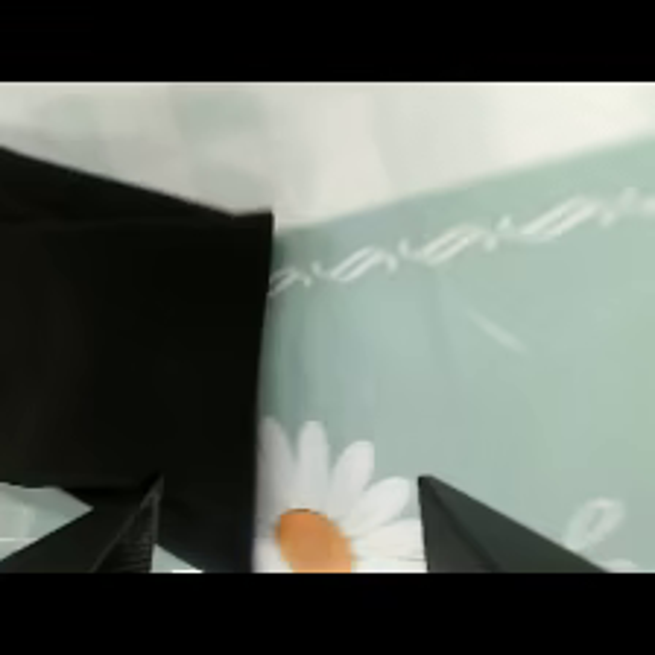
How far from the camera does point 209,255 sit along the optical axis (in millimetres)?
272

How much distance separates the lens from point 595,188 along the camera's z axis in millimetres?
209

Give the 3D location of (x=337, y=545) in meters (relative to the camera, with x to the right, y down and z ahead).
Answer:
(0.023, 0.078, 0.289)

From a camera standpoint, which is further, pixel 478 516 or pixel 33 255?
pixel 33 255

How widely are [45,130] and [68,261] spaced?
0.221 feet

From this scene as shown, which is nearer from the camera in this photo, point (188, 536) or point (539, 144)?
point (539, 144)

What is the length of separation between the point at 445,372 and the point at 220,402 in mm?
93

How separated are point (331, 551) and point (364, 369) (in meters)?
0.084

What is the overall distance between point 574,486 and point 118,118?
0.764 ft

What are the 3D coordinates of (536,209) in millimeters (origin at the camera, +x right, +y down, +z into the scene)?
(82, -50, 218)

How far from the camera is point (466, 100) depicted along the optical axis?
0.220 m

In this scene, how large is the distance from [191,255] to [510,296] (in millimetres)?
125

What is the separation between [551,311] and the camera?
0.728 feet

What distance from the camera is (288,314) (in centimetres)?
27.2

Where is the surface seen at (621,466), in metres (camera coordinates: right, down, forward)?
(0.111, 0.034, 0.221)

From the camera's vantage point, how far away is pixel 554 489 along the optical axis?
0.768 ft

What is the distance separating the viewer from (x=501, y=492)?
24.5 cm

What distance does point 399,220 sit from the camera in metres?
0.242

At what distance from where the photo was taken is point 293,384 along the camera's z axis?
0.899ft

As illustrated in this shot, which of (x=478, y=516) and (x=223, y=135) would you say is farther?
(x=223, y=135)
